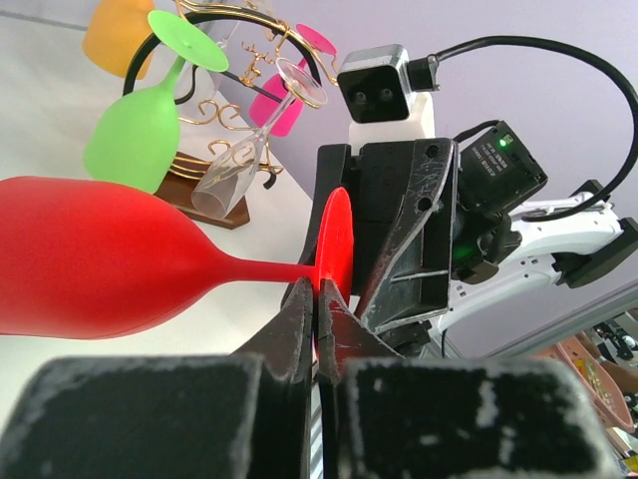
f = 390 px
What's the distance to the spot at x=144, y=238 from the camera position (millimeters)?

163

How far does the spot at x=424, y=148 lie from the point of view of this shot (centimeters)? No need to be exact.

22

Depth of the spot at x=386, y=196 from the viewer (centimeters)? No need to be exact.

24

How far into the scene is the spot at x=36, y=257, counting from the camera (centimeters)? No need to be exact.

16

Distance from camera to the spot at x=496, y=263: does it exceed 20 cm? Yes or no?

yes

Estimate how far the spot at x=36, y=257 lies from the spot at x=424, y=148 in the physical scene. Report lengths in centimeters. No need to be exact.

20

